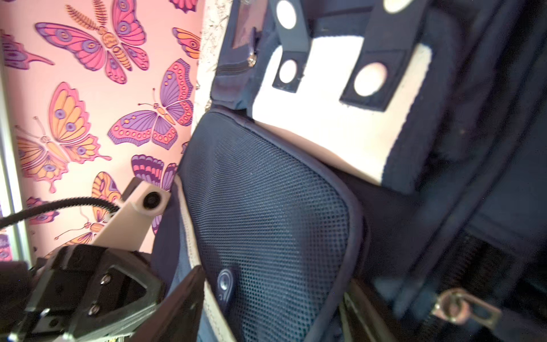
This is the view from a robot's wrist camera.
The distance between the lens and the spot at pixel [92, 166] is 55 centimetres.
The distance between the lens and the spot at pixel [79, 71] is 46 centimetres.
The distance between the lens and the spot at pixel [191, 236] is 17 centimetres.
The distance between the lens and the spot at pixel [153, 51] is 53 centimetres.
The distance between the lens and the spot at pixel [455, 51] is 7 centimetres.
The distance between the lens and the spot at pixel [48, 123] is 47 centimetres.
